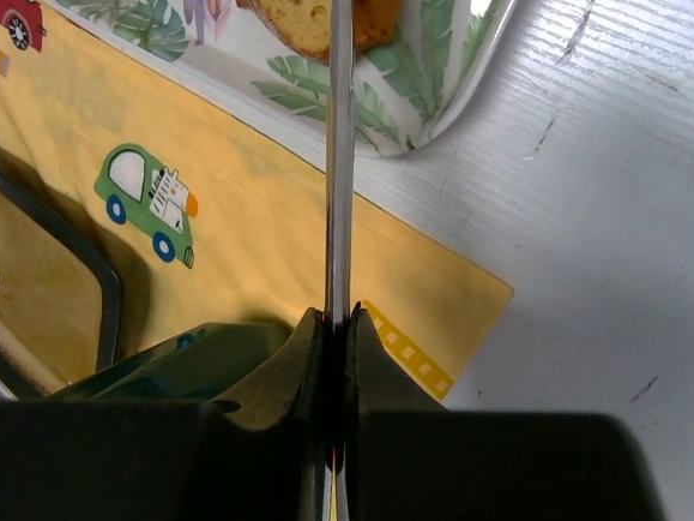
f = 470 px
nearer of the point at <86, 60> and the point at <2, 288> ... The point at <86, 60>.
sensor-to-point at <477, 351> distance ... 20.5 centimetres.
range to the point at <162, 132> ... 26.0 centimetres.
